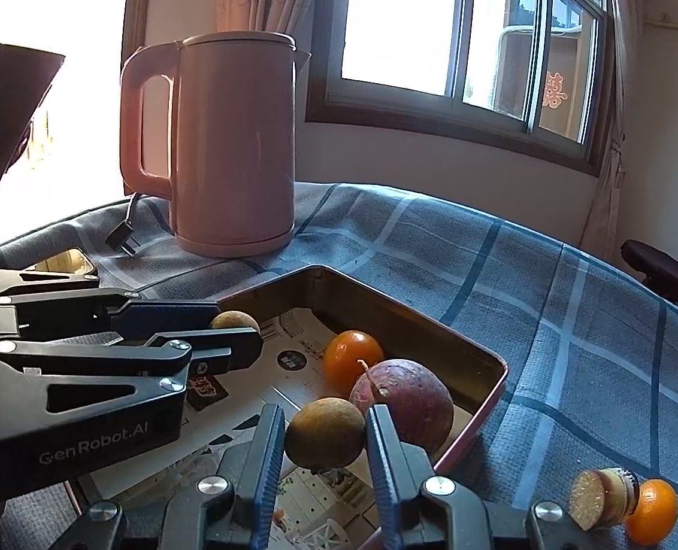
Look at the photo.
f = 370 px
nearer the camera, point (x=398, y=49) or point (x=378, y=277)	point (x=378, y=277)
point (x=290, y=413) distance to camera	190 mm
point (x=542, y=111) observed depth	1584 mm
point (x=278, y=546) camera depth	120 mm
